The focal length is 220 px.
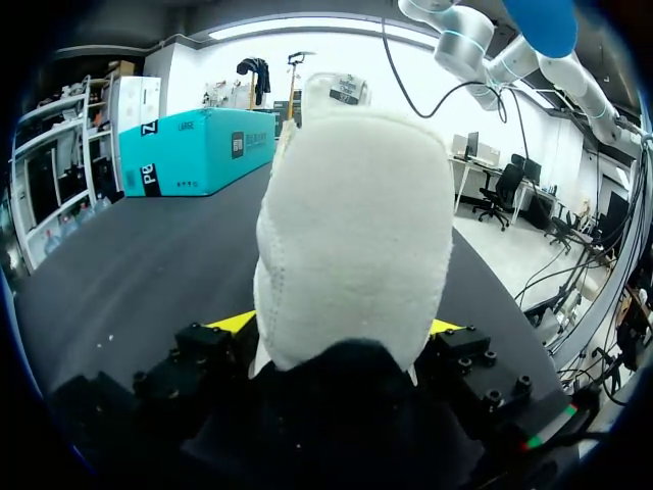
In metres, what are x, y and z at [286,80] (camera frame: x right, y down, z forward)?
(-0.660, -2.172, 2.323)

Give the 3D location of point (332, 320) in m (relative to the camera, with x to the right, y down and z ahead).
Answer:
(-0.001, 0.025, 0.062)

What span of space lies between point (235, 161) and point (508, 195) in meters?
3.208

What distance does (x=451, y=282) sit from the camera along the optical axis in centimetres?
17.9

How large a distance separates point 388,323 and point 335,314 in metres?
0.017

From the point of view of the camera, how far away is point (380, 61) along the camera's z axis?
7.347 ft

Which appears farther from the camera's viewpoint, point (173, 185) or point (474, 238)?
point (474, 238)

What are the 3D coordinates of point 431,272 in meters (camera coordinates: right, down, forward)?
(0.029, 0.010, 0.060)

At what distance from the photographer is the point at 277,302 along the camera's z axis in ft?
0.209

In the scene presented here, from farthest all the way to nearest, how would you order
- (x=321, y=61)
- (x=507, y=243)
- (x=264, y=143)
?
(x=321, y=61)
(x=507, y=243)
(x=264, y=143)

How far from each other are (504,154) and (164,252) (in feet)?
14.528

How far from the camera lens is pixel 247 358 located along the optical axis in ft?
0.275

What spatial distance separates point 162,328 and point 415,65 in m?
3.593

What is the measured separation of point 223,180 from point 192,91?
3.789 metres

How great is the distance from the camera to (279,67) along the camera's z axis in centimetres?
225.3

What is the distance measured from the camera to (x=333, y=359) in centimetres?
6.2

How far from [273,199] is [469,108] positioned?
385.1cm

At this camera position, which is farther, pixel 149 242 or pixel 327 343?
pixel 149 242

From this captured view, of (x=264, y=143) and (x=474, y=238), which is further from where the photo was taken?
(x=474, y=238)

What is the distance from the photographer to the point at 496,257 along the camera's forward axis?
1.723 m

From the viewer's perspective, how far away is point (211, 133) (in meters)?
0.291

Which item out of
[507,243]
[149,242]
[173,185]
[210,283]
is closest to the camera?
[210,283]

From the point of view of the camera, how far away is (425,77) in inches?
90.46
